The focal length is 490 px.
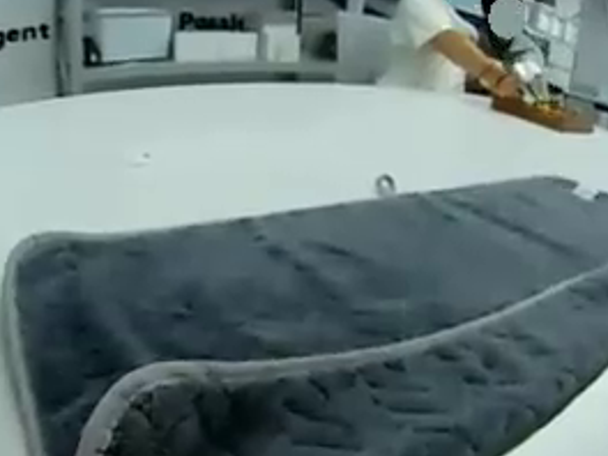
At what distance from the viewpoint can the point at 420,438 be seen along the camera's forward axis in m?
0.18

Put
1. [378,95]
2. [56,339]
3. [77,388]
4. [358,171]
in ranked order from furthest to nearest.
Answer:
[378,95]
[358,171]
[56,339]
[77,388]

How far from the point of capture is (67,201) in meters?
0.41

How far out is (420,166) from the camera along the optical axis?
2.041ft

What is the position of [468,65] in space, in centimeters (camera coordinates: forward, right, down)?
(150.3, 54.7, -55.0)

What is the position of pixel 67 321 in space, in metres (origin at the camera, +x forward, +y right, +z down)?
(0.233, -0.125, 0.047)

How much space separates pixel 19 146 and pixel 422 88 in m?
1.39

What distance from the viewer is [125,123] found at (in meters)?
0.74

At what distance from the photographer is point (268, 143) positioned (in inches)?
25.61

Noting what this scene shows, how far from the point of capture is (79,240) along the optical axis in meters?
0.31

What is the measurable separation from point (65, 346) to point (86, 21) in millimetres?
2480

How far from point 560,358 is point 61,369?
27.0cm

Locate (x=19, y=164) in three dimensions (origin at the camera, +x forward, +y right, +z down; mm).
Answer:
(522, -342, -88)

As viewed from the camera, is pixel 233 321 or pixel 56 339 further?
pixel 233 321

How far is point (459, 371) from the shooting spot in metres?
0.23

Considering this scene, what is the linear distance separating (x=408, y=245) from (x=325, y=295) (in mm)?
110

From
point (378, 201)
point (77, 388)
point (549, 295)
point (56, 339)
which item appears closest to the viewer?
point (77, 388)

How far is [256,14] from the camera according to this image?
2.93 m

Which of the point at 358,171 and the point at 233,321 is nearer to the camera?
the point at 233,321

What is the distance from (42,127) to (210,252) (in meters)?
0.56

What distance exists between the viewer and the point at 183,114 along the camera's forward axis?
2.662 ft

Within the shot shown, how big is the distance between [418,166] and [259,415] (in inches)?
19.59

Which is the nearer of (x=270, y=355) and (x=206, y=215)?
(x=270, y=355)
